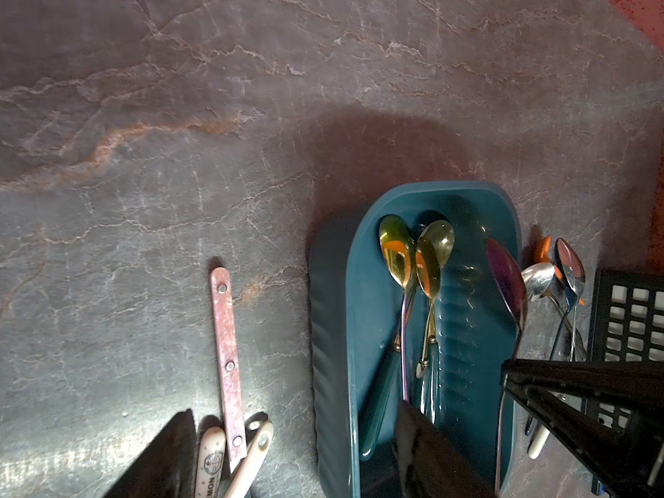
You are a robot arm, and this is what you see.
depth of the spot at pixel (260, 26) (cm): 19.5
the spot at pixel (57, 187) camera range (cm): 14.3
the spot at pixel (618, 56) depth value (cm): 48.1
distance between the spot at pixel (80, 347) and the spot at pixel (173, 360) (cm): 4.8
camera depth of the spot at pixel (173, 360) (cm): 18.1
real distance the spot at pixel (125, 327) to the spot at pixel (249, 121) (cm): 13.6
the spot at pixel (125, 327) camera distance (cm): 16.5
